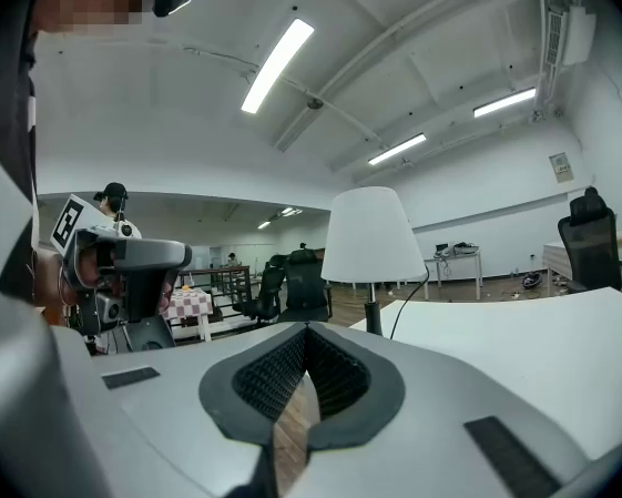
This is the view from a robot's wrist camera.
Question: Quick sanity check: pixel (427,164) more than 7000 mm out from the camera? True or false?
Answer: False

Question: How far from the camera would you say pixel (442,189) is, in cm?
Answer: It's 322.5 cm away.

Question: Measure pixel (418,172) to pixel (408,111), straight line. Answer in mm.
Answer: Somewhere around 1624 mm.

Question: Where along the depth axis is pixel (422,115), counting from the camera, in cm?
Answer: That's 236.1 cm.

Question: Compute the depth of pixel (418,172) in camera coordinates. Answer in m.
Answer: The camera is 3.633 m from pixel (418,172).

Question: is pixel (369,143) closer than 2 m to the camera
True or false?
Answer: False

